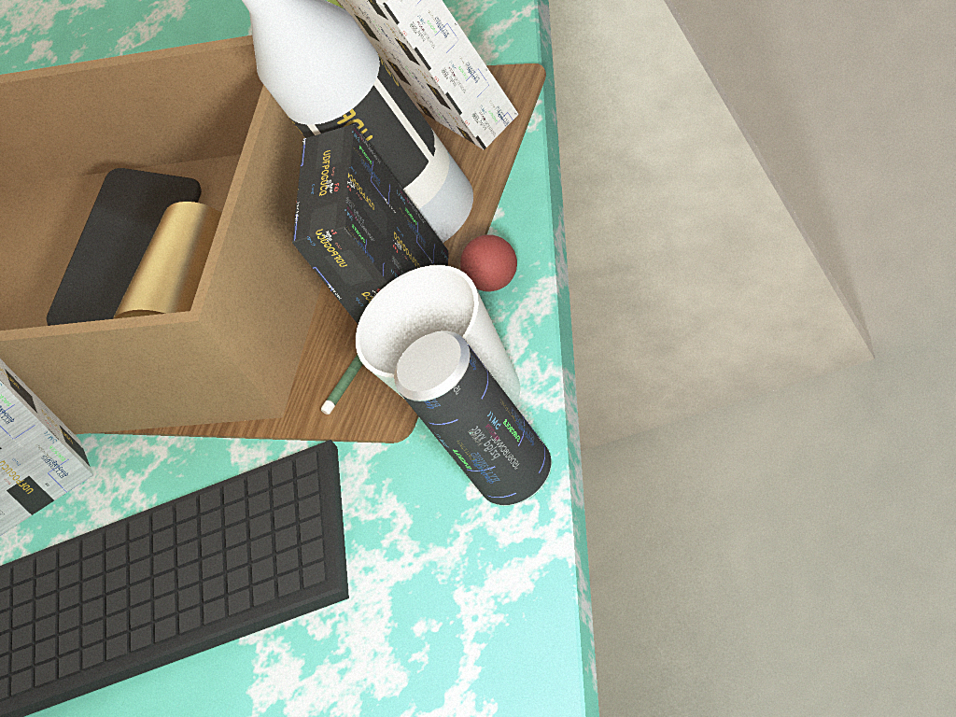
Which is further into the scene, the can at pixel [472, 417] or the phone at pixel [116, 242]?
the phone

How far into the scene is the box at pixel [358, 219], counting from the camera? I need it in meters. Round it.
1.9 meters

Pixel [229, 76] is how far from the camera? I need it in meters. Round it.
2.1 meters

